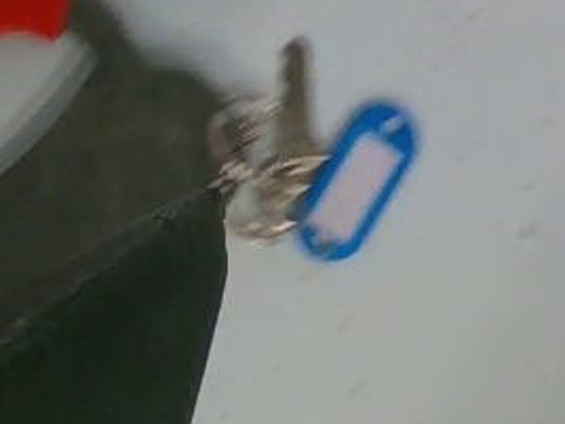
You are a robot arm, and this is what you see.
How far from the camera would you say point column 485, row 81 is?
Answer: Approx. 26.7 cm.
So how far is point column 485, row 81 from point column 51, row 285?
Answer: Approx. 18.2 cm.
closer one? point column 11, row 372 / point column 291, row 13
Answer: Point column 11, row 372.
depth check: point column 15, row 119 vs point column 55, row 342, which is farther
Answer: Point column 15, row 119.
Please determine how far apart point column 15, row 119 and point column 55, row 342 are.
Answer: Approx. 14.8 cm.
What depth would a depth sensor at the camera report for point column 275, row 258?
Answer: Approx. 26.1 cm.
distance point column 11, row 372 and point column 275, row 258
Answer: Approx. 16.9 cm.
